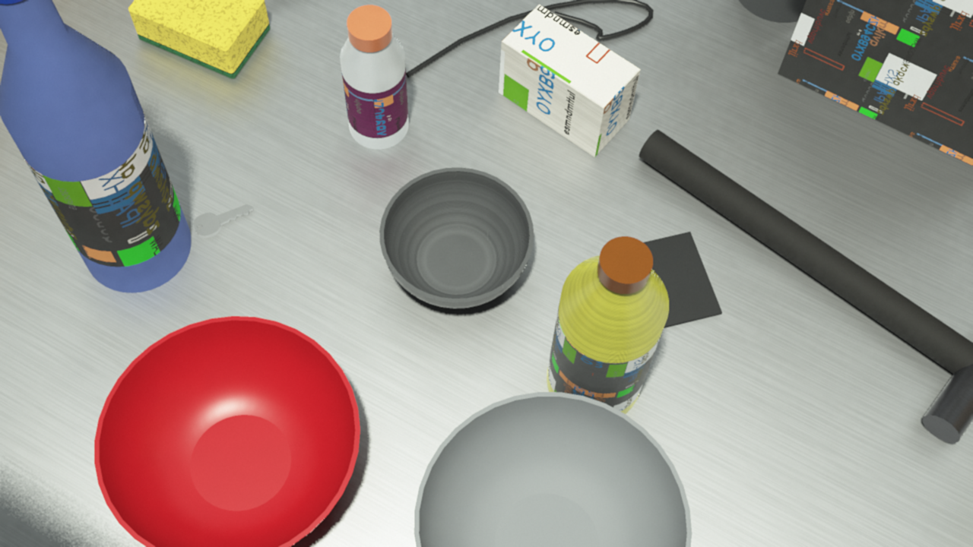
The Euclidean distance from the bowl @ x=227, y=437 to the bottle @ x=374, y=79 measures 262 mm.
Point x=248, y=291 and point x=657, y=519 sit about 324 mm from each other.
The camera's distance to the bottle @ x=374, y=79 comes out to 842 mm.
Along the camera's viewing axis, the bowl @ x=227, y=437 is 808 mm out.
Point x=703, y=170 is at a depth of 887 mm.
From the viewpoint of this photo, point x=578, y=74 is 875 mm away.
